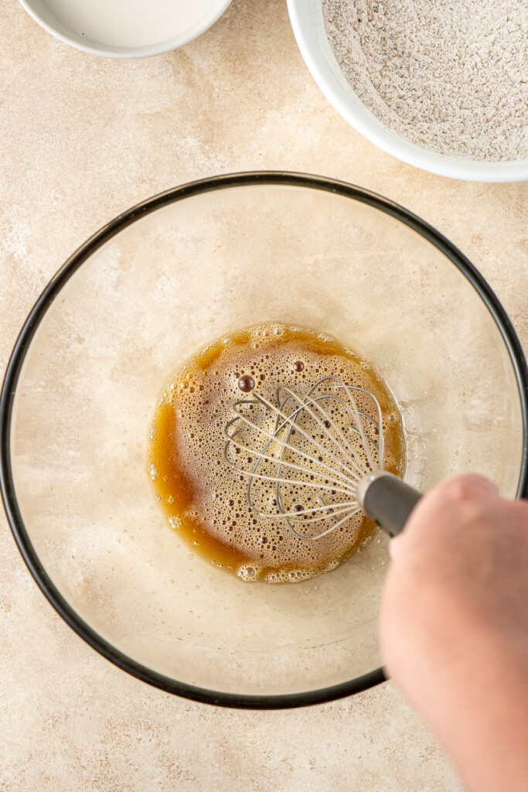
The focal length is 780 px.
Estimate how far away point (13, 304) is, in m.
0.453
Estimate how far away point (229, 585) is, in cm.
39.7
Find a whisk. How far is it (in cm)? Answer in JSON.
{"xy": [316, 458], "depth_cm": 42.0}
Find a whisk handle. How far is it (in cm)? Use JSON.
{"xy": [387, 500], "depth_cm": 30.1}
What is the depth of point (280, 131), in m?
0.442
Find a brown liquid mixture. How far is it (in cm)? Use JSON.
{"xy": [223, 486], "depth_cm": 41.2}
